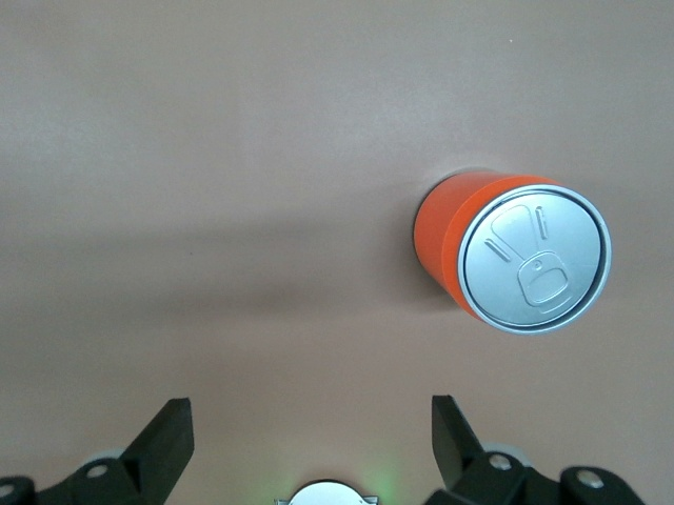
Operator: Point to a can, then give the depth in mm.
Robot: [516, 253], 427 mm
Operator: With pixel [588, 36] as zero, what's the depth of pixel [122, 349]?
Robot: around 107 mm
